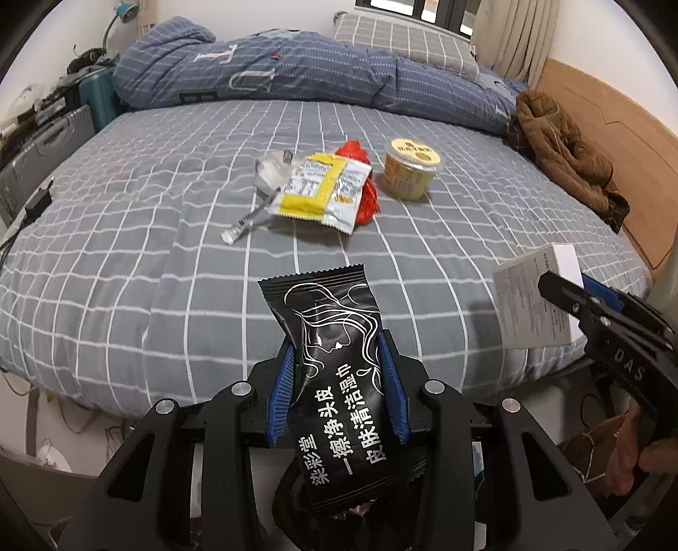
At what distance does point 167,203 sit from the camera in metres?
0.278

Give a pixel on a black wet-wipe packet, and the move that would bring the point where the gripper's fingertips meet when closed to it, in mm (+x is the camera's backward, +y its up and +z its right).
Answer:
(335, 372), offset (24, -5, 0)

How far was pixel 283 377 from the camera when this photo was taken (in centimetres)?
8.8

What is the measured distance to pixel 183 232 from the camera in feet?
0.787

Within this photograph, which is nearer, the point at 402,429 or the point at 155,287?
the point at 402,429

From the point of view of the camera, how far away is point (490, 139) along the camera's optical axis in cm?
81.7

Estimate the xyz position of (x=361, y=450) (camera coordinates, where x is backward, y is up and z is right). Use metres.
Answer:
(-0.085, -0.066, 0.010)

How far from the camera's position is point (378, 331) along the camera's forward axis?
0.121 metres

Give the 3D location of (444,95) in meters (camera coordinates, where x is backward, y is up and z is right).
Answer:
(-0.691, 0.646, 0.381)

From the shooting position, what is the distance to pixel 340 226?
0.819 feet

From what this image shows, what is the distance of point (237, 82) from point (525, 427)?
0.964m

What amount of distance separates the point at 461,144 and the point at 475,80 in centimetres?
44.0

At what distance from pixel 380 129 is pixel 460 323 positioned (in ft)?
1.853

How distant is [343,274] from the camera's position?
5.50 inches

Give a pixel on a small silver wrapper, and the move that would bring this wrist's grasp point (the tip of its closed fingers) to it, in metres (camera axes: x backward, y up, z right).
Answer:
[242, 222], offset (-0.124, 0.094, -0.098)

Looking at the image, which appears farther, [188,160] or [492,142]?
[492,142]

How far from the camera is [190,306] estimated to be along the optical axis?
193 mm

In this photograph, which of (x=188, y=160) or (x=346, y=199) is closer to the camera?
(x=346, y=199)

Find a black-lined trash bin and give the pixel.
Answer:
(337, 531)

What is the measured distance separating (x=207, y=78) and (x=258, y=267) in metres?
0.827
